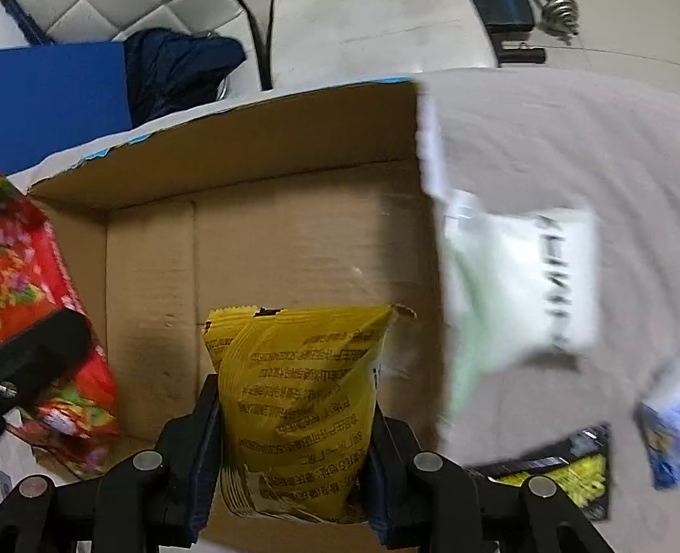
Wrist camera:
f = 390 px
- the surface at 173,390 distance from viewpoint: 31.5 cm
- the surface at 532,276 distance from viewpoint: 20.3 cm
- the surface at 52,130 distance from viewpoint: 54.0 cm
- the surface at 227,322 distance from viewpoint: 9.9 cm
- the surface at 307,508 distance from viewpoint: 8.0 cm
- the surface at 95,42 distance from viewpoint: 57.9 cm
